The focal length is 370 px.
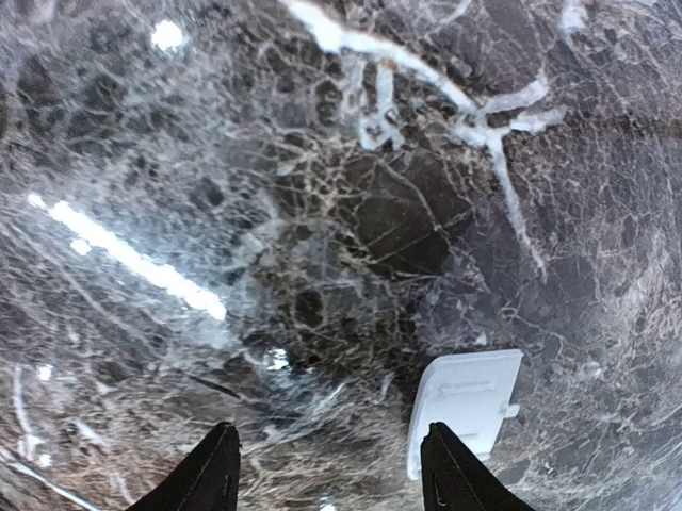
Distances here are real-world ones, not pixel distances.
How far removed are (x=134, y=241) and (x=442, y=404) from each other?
10.3 centimetres

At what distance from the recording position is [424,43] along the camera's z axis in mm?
75

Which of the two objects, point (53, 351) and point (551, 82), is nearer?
point (551, 82)

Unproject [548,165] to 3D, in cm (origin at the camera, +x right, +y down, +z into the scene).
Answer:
(5.9, -2.5, 8.5)

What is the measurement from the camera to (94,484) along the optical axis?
12.2cm

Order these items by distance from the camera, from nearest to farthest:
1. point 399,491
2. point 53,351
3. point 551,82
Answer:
point 551,82 → point 53,351 → point 399,491

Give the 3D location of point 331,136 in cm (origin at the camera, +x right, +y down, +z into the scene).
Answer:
(0.0, -2.8, 8.2)

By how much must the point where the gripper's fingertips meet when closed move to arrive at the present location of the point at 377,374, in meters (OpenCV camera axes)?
(0.013, -0.017, 0.009)

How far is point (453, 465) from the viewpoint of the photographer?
0.07m

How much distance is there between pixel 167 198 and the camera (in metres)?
0.09

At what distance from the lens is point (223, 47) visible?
7.4 cm

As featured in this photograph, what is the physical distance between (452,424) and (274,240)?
0.274 feet

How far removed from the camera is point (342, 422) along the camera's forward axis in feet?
0.36

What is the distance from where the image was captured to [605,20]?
0.233ft

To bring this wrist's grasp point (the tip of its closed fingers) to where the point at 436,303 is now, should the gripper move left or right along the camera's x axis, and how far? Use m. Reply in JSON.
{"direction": "right", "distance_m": 0.028}

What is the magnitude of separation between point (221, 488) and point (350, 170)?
8.6cm

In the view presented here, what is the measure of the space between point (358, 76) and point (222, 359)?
84 millimetres

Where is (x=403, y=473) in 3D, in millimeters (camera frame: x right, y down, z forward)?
(27, 81, 118)

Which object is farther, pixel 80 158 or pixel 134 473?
pixel 134 473

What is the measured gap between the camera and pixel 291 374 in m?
0.10

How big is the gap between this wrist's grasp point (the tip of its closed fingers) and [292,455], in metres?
0.03

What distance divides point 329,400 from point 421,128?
81 mm

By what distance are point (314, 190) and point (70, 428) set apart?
0.14 m

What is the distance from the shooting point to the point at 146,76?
0.07 meters

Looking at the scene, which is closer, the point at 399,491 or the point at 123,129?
the point at 123,129

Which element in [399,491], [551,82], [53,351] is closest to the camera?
[551,82]

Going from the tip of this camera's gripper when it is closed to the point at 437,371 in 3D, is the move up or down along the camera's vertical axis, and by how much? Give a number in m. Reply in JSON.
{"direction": "up", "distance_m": 0.018}
